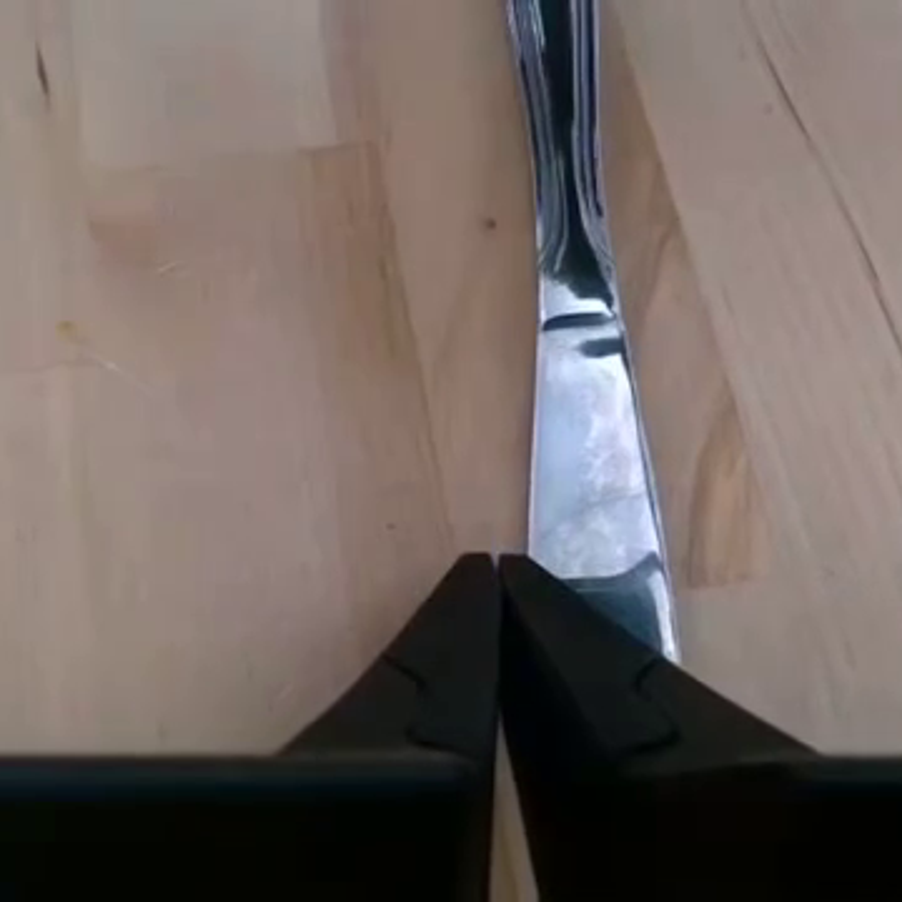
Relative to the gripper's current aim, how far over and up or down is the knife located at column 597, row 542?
Right: 0.4 inches; up: 0.5 inches
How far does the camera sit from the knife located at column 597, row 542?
3.9 inches
